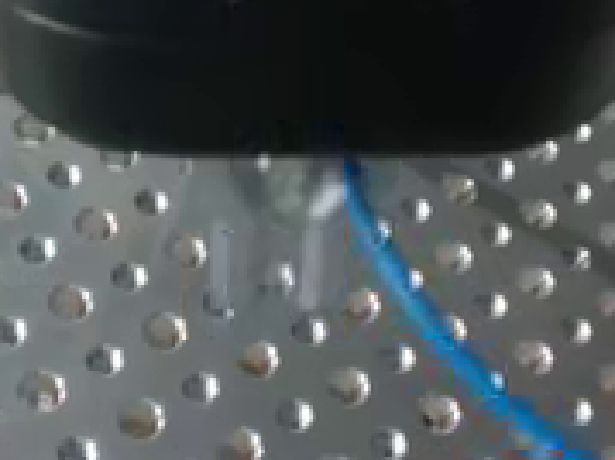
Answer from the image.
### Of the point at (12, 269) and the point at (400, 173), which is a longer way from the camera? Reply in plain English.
Of the point at (12, 269) and the point at (400, 173), the one sitting further away is the point at (400, 173).

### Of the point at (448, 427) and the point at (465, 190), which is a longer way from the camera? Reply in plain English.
Of the point at (448, 427) and the point at (465, 190), the one sitting further away is the point at (465, 190).

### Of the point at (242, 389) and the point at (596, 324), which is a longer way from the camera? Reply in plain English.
Of the point at (242, 389) and the point at (596, 324), the one sitting further away is the point at (596, 324).

